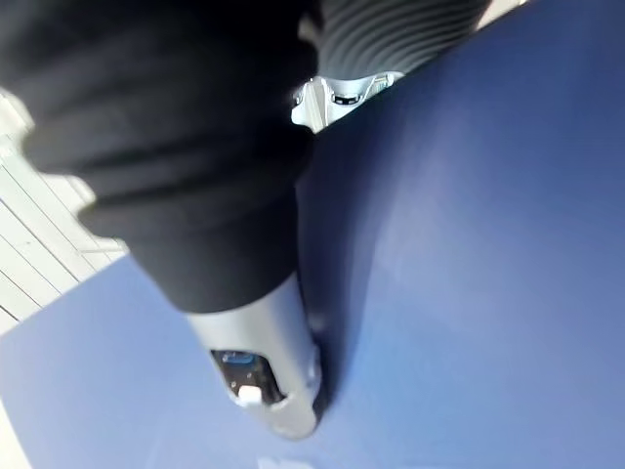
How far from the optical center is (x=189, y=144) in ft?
0.205

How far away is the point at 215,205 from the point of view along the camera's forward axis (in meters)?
0.068

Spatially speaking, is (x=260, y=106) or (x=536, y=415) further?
(x=536, y=415)

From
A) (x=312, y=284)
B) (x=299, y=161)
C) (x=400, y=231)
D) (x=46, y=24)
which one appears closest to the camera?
(x=46, y=24)

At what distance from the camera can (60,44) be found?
0.170ft

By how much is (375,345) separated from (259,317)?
0.075 m

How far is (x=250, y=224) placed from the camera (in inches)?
2.93

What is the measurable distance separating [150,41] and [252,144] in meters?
0.026

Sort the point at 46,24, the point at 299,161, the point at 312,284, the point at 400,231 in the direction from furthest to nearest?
the point at 400,231, the point at 312,284, the point at 299,161, the point at 46,24

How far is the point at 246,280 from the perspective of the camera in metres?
0.080

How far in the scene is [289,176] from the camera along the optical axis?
7.5 centimetres

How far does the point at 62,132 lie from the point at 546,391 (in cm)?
19.2

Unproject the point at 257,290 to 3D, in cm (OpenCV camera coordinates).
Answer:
(-1.3, 1.2, 8.2)

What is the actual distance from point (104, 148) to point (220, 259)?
0.034 m

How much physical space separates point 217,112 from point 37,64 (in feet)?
0.107

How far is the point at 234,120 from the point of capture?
6.3 cm

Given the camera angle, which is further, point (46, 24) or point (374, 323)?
point (374, 323)

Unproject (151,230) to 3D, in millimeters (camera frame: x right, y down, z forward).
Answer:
(-35, -4, 70)

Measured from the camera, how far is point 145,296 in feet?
0.501

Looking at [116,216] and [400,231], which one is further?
[400,231]

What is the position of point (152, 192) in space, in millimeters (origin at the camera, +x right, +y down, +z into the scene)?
(-34, -12, 66)

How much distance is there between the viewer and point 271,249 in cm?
8.1

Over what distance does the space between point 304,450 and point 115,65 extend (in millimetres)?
181
